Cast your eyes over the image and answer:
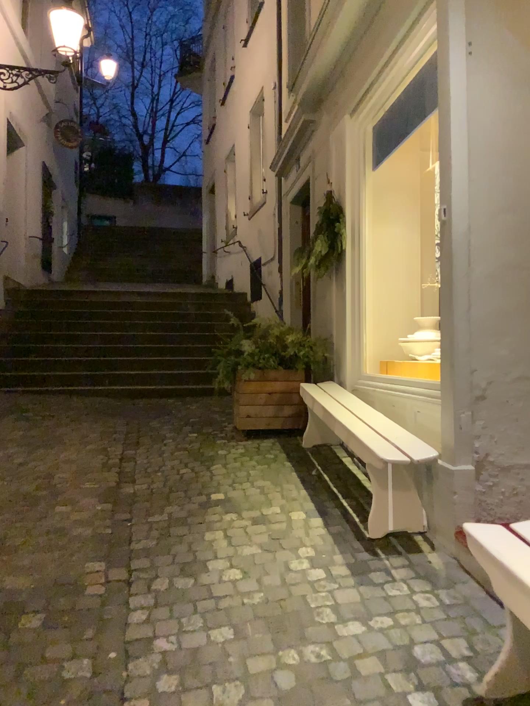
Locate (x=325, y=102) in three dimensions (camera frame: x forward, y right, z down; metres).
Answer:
(4.54, 0.48, -1.91)

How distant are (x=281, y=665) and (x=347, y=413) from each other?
1775mm

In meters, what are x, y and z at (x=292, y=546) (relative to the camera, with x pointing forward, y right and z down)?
(2.68, 0.13, 0.93)

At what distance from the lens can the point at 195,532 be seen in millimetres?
2873

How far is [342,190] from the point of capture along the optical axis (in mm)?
4332

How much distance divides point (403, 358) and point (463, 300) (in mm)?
1646

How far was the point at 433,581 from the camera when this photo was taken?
2285 millimetres

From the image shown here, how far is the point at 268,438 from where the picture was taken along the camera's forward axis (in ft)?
14.7

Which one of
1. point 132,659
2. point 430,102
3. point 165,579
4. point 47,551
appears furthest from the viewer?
point 430,102

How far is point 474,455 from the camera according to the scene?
2.64m

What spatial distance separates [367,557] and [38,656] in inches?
53.2

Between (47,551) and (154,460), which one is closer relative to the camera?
(47,551)

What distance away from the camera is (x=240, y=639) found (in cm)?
199

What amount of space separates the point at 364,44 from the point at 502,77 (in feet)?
4.58

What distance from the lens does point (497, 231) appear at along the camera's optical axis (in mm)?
2617

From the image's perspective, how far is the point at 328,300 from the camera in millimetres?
4602

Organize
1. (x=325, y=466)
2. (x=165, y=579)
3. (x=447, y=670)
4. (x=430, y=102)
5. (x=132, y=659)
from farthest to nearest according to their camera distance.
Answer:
(x=325, y=466) > (x=430, y=102) > (x=165, y=579) > (x=132, y=659) > (x=447, y=670)

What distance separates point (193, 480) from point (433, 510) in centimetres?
157

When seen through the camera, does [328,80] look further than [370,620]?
Yes

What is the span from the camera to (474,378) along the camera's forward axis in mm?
2627

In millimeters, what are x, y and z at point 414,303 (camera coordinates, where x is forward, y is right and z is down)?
(4336, 1123, -314)

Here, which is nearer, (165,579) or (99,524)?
(165,579)

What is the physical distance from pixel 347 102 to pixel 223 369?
7.30ft
